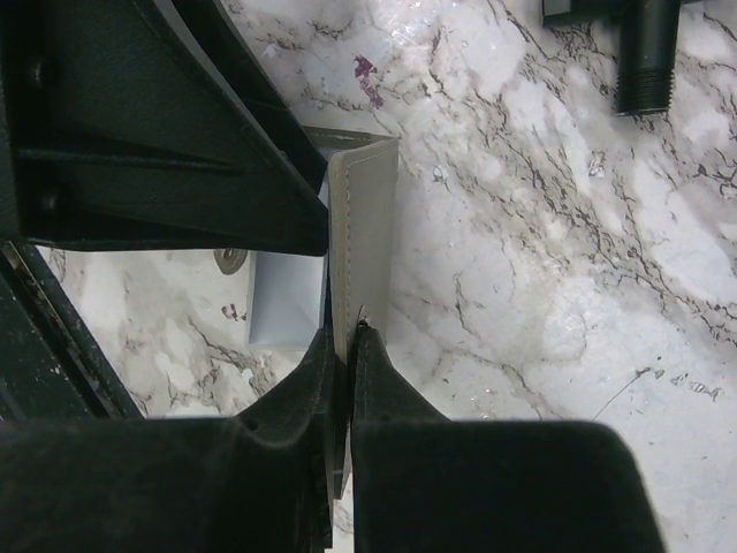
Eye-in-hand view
Question: Say which is nearer to the lens: the spot at pixel (532, 305) or the spot at pixel (106, 384). Tell me briefly.
Answer: The spot at pixel (532, 305) is the nearer one.

Question: dist the spot at pixel (106, 384) to the spot at pixel (532, 305)? Tell me briefly.
Answer: Looks like 25 cm.

Question: Is the spot at pixel (139, 128) at a shallower depth than the spot at pixel (515, 113)? Answer yes or no.
Answer: yes

Question: what is distance of the spot at pixel (614, 288) to the camera
Tell me briefly.
Answer: 21 cm.

Question: What's the straight distance from the spot at pixel (708, 28) over to the spot at pixel (515, 113)? Tell me briefly.
Answer: Straight line: 8 cm.

Question: Report the depth value at the spot at pixel (708, 28). Tell me briefly.
Answer: It's 18 cm away.

